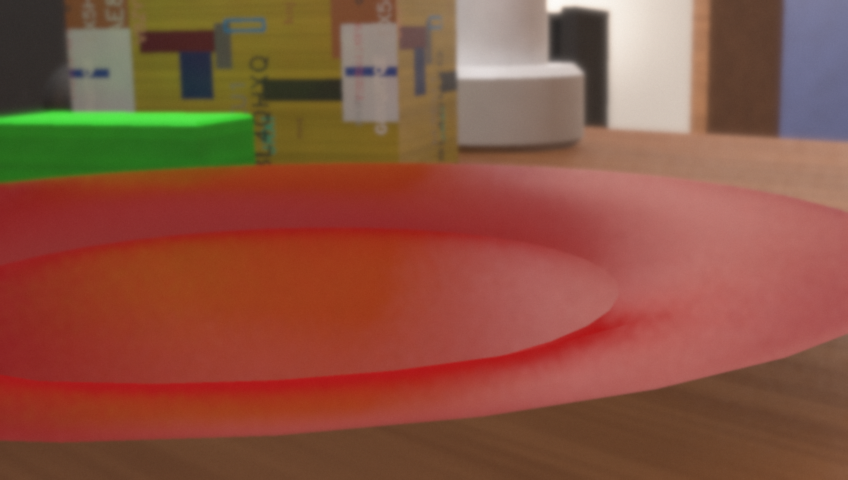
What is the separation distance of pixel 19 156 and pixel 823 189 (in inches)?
9.66

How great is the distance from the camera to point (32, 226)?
0.26 metres

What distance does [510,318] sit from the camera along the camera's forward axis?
0.19 metres

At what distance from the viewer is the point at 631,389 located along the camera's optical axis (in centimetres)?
11.6

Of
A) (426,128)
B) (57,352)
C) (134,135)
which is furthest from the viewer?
(426,128)

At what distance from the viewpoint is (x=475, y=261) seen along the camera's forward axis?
23.4cm

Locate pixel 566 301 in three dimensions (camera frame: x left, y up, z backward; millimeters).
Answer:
(-25, -11, -198)

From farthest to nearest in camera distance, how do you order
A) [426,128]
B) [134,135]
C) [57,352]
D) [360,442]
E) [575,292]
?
1. [426,128]
2. [134,135]
3. [575,292]
4. [57,352]
5. [360,442]

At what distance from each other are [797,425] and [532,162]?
300mm

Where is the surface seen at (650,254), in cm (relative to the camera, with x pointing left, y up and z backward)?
(-4.4, -0.3, -22.2)

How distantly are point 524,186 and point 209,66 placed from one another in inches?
5.68

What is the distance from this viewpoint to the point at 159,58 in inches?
15.33

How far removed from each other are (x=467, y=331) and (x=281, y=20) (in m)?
0.22

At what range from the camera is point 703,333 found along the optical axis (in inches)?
5.70

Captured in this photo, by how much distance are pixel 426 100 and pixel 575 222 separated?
15.0cm

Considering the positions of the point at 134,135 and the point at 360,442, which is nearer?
the point at 360,442

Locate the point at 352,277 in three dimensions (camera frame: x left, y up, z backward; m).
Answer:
(0.014, -0.007, -0.221)

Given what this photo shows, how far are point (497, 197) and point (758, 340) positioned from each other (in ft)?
0.48

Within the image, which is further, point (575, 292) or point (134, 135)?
point (134, 135)

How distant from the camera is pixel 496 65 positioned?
480 mm

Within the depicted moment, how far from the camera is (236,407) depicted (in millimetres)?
118

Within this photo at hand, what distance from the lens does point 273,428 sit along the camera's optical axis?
0.350 ft
